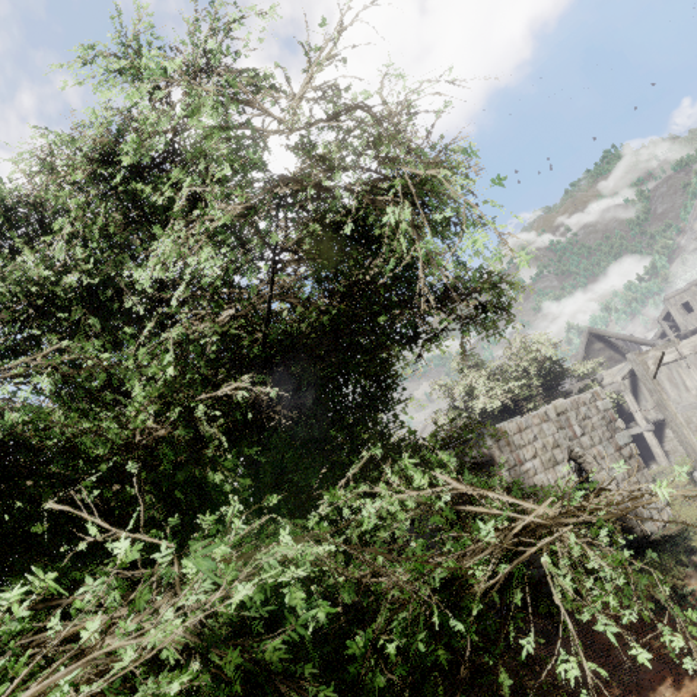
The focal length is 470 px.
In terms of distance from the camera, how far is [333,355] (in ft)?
14.9

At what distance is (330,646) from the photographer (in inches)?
129

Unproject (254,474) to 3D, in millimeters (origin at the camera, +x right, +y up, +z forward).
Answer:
(-1098, -1395, 5323)

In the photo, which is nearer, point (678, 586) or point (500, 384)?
point (678, 586)

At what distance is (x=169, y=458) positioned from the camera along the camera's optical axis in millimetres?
3812

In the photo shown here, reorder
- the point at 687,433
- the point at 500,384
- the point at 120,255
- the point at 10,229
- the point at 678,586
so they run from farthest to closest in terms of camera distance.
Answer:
the point at 500,384, the point at 687,433, the point at 678,586, the point at 10,229, the point at 120,255

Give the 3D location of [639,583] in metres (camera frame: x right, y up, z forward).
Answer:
(1.16, -0.94, 2.10)

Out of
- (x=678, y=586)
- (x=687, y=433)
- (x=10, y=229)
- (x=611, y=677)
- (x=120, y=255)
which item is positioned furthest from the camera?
(x=687, y=433)

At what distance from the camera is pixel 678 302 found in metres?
38.9

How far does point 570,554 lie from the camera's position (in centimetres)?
235

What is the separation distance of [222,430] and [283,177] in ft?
8.37

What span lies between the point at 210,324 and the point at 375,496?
106 inches

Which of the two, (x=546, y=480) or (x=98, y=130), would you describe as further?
(x=546, y=480)

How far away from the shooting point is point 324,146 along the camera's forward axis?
142 inches

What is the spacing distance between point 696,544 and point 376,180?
13520 mm

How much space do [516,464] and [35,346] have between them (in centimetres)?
1301

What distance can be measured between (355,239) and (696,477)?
14505 millimetres

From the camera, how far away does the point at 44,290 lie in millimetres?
4785

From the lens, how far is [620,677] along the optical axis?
1027cm

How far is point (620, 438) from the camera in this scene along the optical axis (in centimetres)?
1696

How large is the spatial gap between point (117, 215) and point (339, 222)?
282cm

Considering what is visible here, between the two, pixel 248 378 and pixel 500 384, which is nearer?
pixel 248 378

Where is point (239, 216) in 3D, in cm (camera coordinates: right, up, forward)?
(-93, 112, 378)
